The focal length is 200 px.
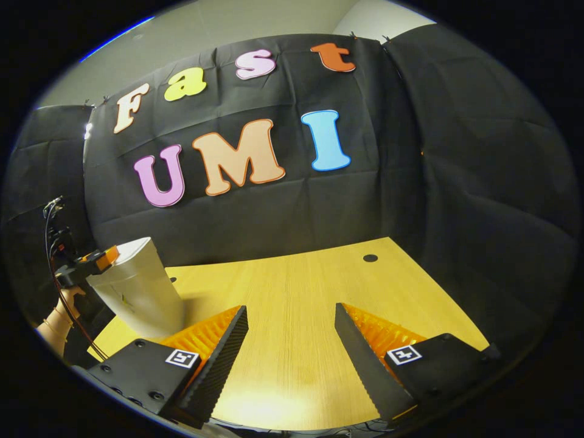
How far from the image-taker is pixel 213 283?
65.4 centimetres

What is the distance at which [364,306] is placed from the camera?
16.92 inches

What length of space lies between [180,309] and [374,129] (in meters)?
1.010

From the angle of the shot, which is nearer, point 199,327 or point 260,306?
point 199,327

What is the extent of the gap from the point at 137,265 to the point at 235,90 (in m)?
0.810

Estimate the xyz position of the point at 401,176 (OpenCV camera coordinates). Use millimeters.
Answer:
(464, -215, 751)

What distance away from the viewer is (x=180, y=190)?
773mm

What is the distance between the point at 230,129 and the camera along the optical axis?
70.6cm

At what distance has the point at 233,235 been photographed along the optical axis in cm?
82.5

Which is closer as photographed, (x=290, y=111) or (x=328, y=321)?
(x=328, y=321)

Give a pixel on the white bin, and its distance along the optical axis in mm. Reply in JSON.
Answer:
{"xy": [139, 289], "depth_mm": 327}

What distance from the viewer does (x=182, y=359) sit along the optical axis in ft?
0.191

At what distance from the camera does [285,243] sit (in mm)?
834

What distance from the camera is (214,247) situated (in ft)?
2.761

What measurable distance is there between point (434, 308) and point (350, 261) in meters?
0.354

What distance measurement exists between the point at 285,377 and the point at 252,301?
0.296 meters

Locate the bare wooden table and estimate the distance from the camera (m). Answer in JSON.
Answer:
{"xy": [298, 304], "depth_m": 0.488}

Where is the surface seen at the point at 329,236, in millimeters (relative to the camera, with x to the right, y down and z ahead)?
(157, 79, 825)

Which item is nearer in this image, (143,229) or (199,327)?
(199,327)
